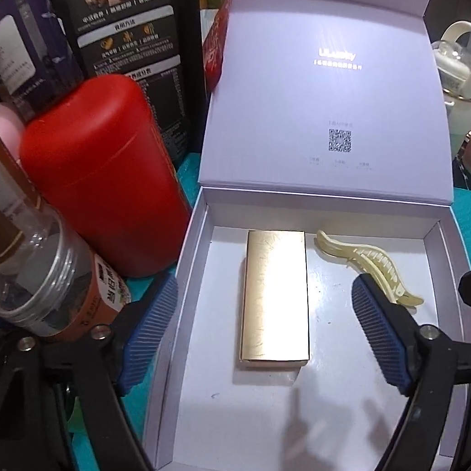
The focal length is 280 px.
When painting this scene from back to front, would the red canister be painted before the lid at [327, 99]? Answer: No.
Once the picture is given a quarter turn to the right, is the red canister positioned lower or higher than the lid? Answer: Higher.
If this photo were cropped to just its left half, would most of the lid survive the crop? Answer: No.
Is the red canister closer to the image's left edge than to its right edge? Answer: Yes.
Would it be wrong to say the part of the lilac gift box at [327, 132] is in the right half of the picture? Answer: No.
